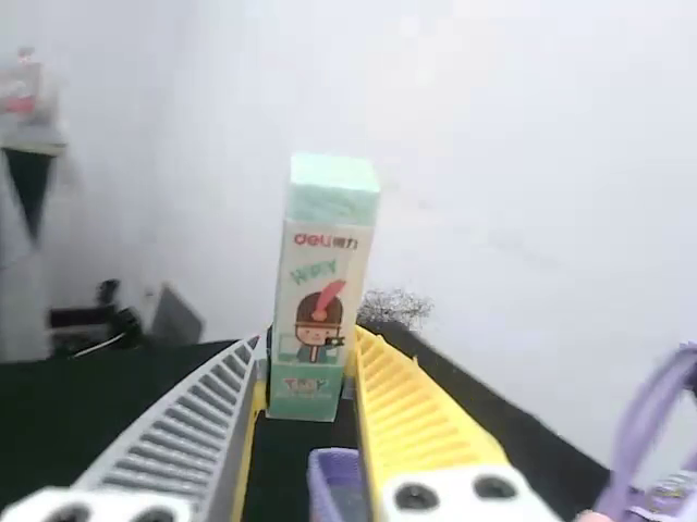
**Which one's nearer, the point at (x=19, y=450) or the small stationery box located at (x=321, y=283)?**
Pretty sure it's the small stationery box located at (x=321, y=283).

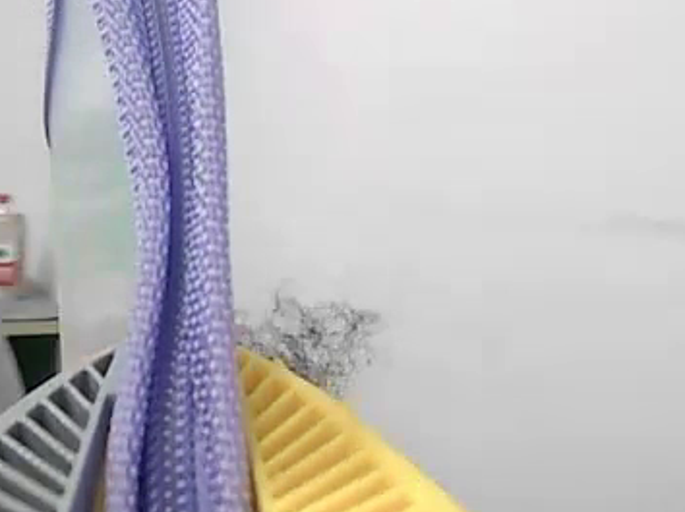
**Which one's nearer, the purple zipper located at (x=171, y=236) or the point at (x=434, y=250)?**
Pretty sure it's the purple zipper located at (x=171, y=236).

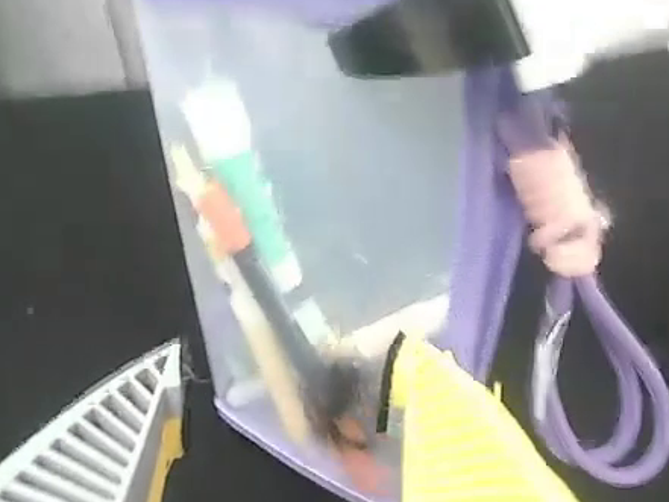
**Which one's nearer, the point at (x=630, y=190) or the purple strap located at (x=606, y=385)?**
Pretty sure it's the purple strap located at (x=606, y=385).

